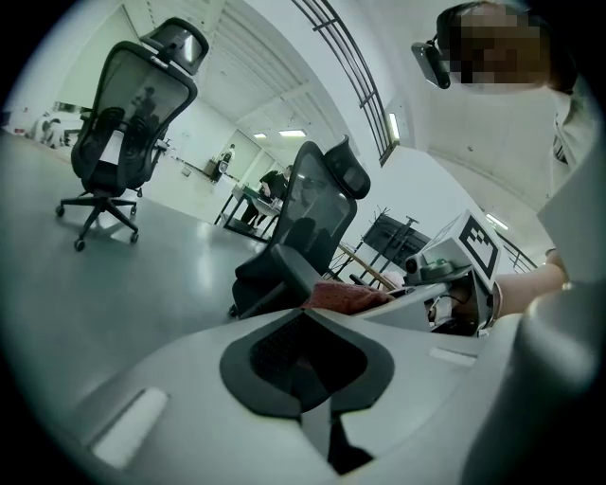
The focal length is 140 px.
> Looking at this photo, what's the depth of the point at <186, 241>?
1.05 meters
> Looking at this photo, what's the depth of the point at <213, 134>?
4.31 meters
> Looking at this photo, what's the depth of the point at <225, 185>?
3.93 meters
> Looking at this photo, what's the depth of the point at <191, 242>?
1.10 meters
